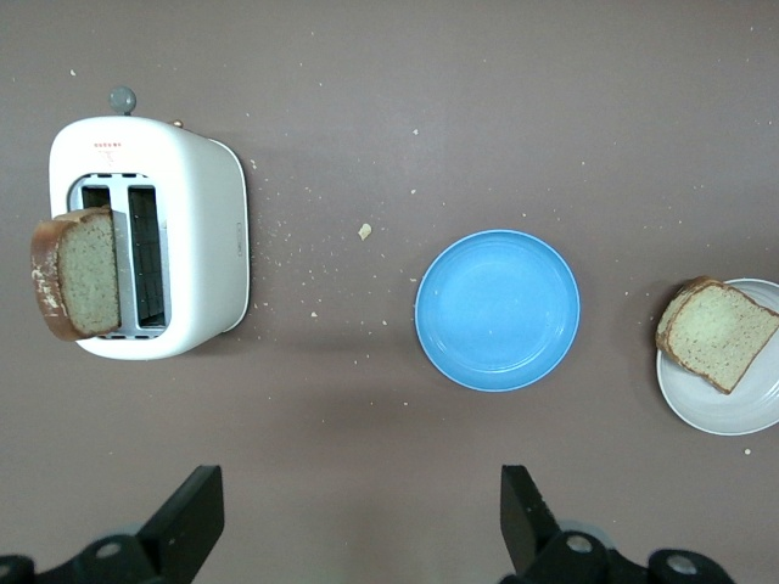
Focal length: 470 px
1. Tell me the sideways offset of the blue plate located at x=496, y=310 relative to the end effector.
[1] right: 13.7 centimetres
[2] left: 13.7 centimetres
1
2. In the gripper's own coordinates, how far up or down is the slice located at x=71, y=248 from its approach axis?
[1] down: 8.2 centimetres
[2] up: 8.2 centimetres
2
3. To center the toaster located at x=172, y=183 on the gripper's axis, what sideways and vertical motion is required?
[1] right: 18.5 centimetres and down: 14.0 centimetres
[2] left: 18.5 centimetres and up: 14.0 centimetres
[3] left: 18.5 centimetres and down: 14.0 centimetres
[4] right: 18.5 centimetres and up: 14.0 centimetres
2
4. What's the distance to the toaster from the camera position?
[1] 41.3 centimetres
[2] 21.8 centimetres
1
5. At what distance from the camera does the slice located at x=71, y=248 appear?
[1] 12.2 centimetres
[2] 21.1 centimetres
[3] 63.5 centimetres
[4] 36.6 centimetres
4
